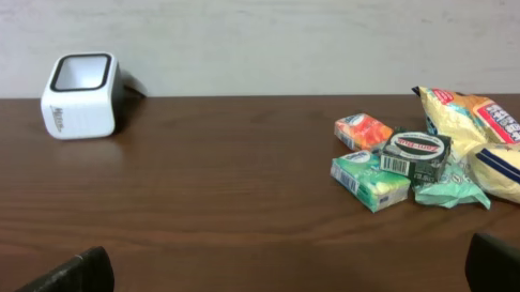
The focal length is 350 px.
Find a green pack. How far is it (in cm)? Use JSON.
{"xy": [378, 186], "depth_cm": 35.6}
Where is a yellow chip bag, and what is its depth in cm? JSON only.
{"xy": [514, 173], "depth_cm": 34.1}
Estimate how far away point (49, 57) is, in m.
0.55
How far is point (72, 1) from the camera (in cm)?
50.6
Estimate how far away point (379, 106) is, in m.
0.58
